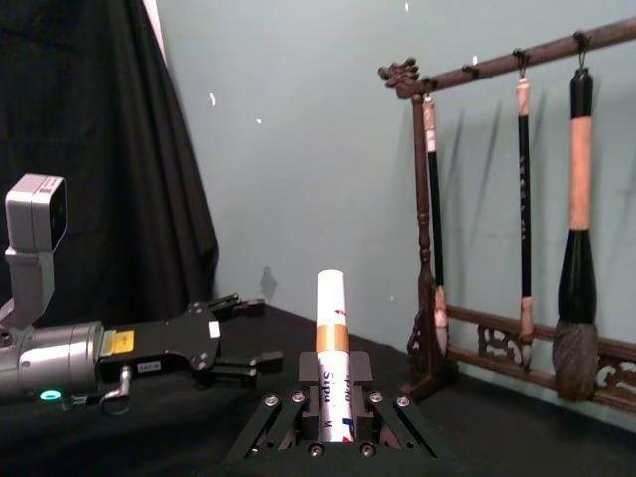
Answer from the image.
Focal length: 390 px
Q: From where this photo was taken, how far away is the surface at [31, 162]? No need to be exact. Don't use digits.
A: Eighty centimetres.
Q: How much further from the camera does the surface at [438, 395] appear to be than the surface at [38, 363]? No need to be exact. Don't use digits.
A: Fourteen centimetres.
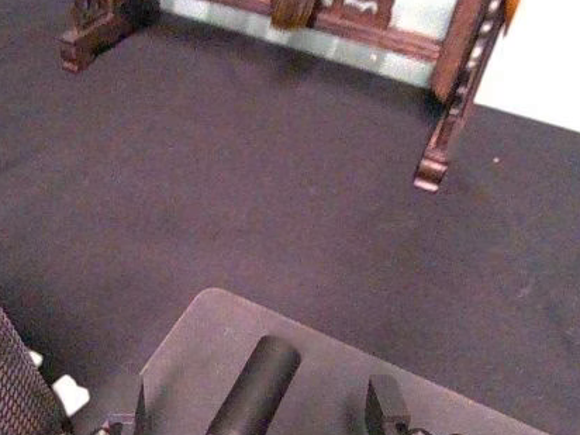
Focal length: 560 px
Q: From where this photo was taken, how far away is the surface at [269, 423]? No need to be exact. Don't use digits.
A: Twenty-one centimetres.
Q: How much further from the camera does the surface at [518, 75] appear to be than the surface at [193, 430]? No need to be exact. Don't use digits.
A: Fifteen centimetres.
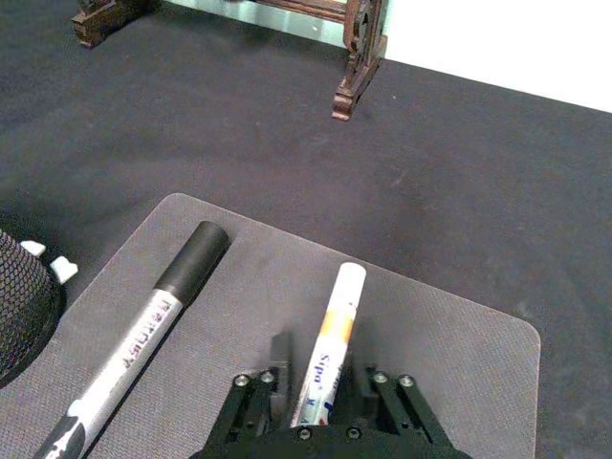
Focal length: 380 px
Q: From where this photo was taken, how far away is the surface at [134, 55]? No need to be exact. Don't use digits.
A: Thirty-four centimetres.
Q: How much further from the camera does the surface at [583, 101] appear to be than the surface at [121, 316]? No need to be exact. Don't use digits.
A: Ten centimetres.
